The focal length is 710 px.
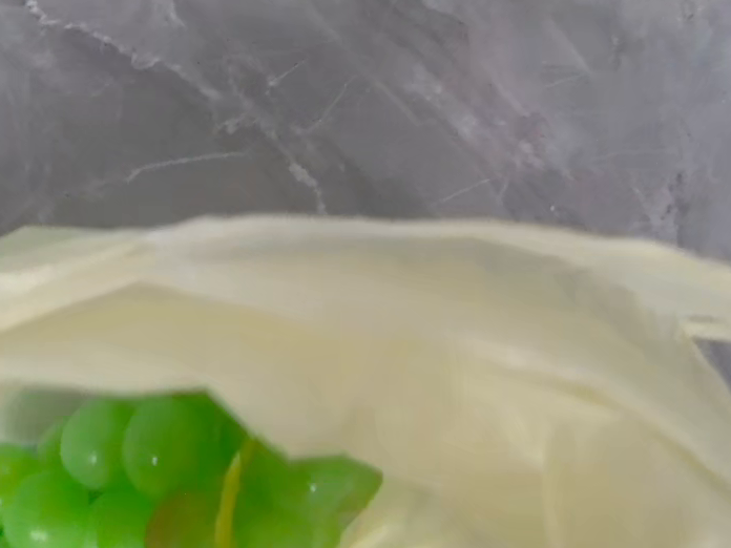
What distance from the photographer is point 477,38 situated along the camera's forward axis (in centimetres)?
28.2

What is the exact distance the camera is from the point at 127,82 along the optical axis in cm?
22.7

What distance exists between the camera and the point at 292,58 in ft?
0.826

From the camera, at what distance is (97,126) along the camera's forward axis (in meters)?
0.221

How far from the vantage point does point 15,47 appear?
0.214 metres

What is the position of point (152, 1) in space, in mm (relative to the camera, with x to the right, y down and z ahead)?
(-74, -91, 235)

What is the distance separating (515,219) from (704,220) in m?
0.080

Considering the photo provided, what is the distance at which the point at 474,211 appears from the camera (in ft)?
0.880

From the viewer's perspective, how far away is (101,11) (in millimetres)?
227

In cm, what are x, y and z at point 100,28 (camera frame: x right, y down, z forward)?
(-9.1, -8.0, 22.6)

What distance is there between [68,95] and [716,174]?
0.249m

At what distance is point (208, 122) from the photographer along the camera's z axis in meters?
0.236

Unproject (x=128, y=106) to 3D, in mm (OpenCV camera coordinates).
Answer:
(-80, -53, 226)

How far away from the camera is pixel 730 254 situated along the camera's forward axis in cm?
30.6
